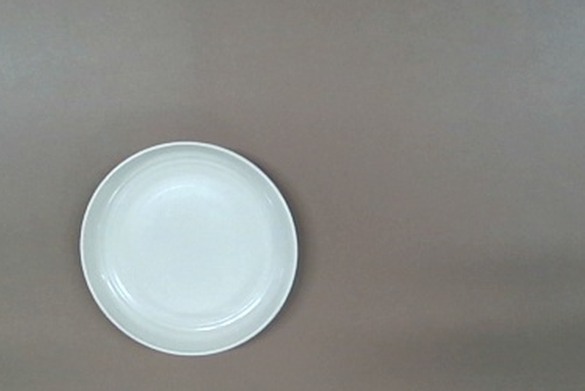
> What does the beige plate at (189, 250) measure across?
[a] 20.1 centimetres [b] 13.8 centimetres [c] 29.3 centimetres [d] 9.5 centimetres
a
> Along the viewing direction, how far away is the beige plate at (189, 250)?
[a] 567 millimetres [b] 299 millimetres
a
